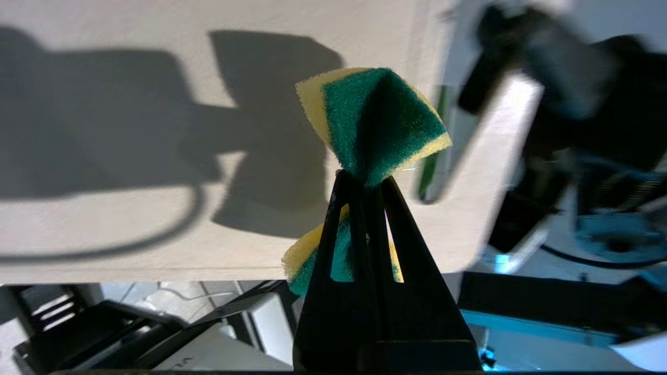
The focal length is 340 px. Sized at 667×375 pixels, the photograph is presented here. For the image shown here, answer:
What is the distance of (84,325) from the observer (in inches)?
25.93
